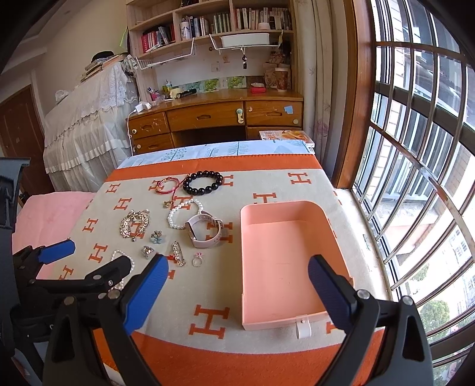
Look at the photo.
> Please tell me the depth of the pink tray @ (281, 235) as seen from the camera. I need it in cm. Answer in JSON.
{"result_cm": 28.9}
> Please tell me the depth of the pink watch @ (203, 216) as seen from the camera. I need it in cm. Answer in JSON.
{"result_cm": 32.3}
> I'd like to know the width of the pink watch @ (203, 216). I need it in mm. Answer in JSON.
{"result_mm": 60}
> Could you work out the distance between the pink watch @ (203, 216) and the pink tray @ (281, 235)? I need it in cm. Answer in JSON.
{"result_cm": 14.0}
